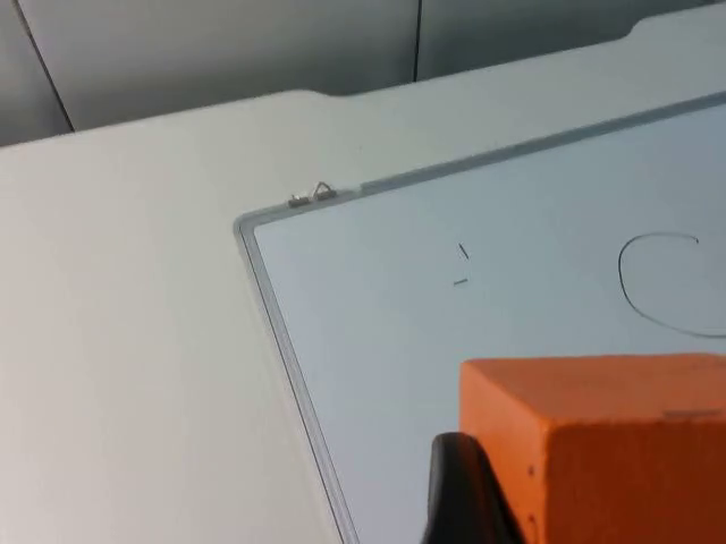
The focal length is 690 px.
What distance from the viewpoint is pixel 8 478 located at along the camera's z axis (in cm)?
48.5

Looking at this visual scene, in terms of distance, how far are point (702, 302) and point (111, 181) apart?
536 millimetres

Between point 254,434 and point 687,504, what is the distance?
438 millimetres

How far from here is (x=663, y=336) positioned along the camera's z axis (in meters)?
0.547

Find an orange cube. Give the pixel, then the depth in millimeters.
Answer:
(600, 447), 92 millimeters

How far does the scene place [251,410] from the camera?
1.691ft

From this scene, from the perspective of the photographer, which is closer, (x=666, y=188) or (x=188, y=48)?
(x=666, y=188)

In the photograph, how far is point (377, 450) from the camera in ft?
1.612

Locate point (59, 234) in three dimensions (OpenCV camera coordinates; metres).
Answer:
(-0.275, -0.045, 0.627)

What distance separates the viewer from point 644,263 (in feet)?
1.940

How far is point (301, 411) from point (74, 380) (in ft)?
0.580

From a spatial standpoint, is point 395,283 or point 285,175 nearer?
point 395,283

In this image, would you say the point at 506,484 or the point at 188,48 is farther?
the point at 188,48

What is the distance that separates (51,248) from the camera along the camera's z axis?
2.024ft

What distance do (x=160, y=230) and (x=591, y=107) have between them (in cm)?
45.6

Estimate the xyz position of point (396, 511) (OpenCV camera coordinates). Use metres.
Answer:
(0.020, 0.152, 0.465)

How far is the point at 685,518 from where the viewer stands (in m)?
0.092

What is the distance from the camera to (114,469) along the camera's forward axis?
0.489 m
